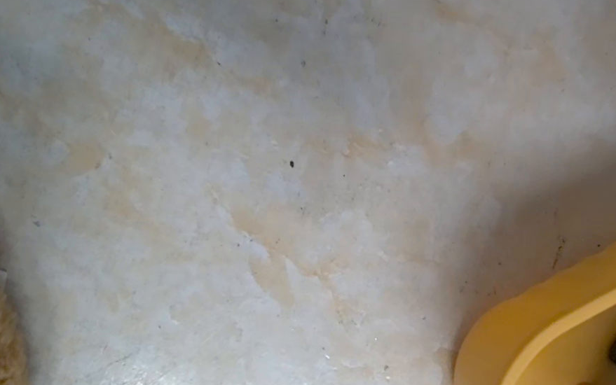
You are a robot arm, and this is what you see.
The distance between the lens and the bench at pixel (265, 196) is 22.5 cm.
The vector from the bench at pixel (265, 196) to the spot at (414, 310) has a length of 9.1 cm.
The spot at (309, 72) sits 22.6 cm from the camera.
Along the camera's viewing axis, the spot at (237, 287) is 22.5 cm out.
